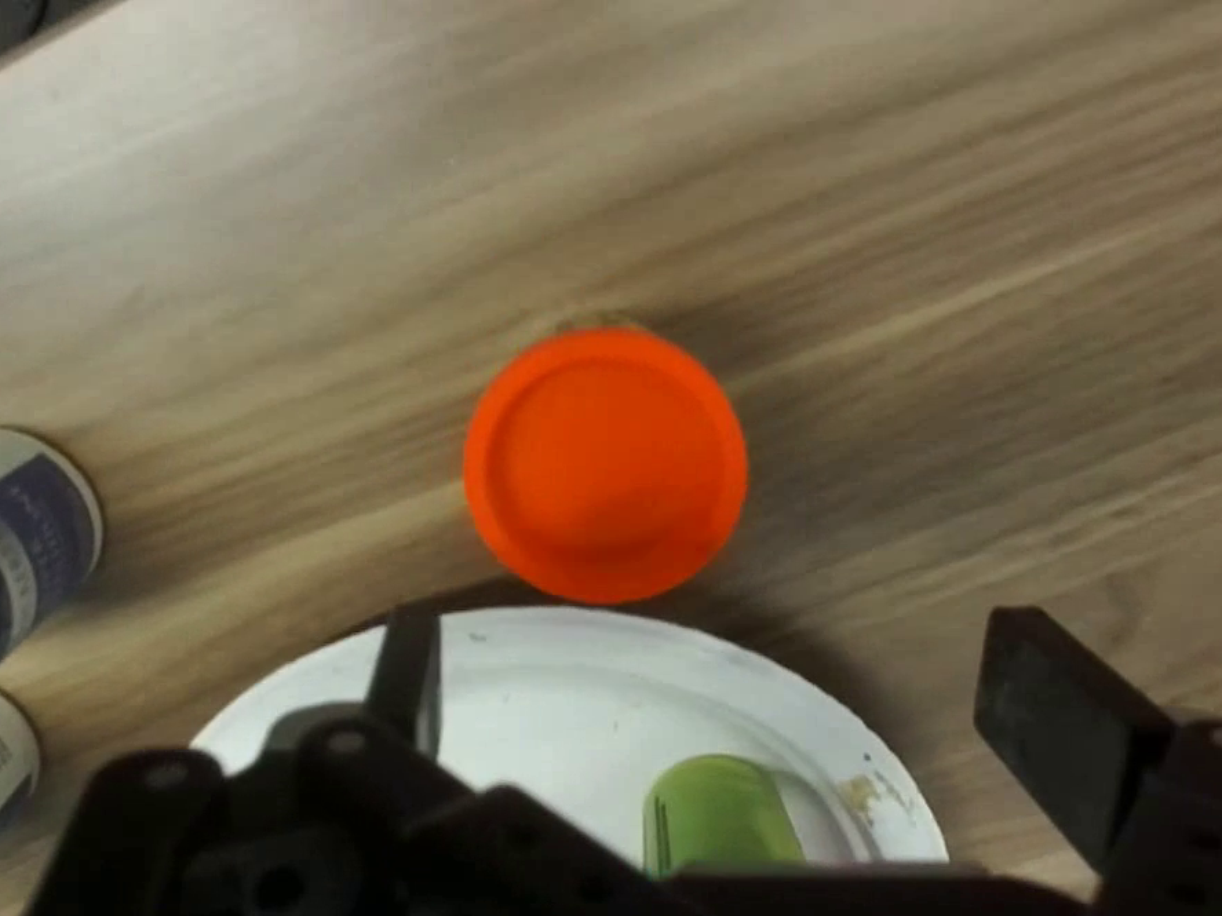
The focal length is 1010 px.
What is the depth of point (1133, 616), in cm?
24.5
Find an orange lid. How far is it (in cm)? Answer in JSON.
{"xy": [608, 445], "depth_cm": 18.2}
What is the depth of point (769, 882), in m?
0.096
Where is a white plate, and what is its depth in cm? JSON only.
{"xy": [590, 693], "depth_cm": 25.7}
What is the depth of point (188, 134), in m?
0.215
